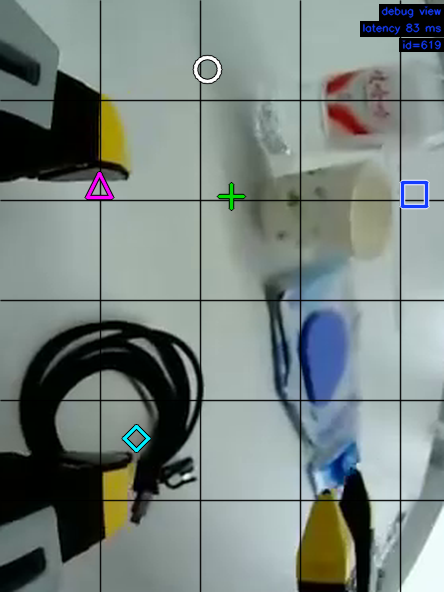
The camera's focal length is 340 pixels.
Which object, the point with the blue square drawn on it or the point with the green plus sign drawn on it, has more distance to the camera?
The point with the blue square drawn on it
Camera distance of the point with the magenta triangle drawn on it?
16.1 centimetres
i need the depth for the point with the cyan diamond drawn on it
19.5 centimetres
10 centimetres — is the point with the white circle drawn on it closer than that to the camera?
No
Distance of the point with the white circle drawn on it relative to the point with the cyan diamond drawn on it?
24.4 centimetres
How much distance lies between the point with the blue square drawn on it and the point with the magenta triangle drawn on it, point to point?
52.8 centimetres
